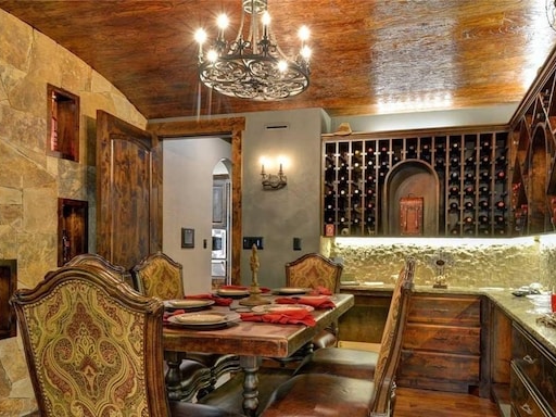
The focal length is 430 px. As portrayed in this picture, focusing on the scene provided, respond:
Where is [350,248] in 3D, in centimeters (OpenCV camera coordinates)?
(77, 42, 453)

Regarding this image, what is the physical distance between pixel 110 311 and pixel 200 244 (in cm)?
445

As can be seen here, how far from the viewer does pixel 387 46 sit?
3.28 meters

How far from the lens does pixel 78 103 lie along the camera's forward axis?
3.84 meters

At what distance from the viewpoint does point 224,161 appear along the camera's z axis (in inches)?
279

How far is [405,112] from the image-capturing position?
4.48 metres

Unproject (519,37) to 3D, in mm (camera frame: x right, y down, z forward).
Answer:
(1762, -1248, 3044)

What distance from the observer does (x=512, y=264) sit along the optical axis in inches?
158

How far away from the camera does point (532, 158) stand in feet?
10.0

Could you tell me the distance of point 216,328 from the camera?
1.94m

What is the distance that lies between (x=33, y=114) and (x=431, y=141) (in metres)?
3.40

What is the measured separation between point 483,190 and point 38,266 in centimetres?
381

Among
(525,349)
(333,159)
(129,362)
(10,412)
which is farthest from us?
(333,159)

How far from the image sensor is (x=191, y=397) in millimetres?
2693

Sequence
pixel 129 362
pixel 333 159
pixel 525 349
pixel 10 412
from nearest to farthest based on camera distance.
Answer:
pixel 129 362 < pixel 525 349 < pixel 10 412 < pixel 333 159

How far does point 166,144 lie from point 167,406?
403 cm

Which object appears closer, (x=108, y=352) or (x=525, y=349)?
(x=108, y=352)

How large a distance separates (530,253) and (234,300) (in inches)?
113

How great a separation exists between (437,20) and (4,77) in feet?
9.98

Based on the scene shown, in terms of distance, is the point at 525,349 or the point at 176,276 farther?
the point at 176,276

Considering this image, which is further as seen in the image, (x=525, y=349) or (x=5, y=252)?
(x=5, y=252)

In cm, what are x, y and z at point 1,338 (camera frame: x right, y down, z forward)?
(-187, 88, 306)

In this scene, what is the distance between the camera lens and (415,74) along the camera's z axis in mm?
3678
